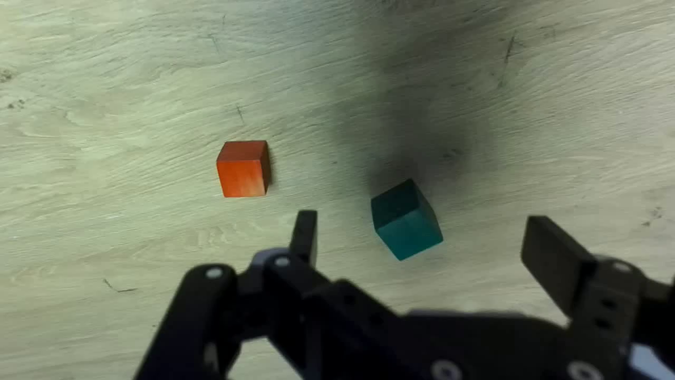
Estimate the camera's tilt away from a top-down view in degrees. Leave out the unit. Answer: 34
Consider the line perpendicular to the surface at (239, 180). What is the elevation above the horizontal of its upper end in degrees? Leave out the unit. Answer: 88
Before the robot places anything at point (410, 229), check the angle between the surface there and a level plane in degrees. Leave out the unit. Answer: 6
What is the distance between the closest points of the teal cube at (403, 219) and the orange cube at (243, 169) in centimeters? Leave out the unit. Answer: 10.4
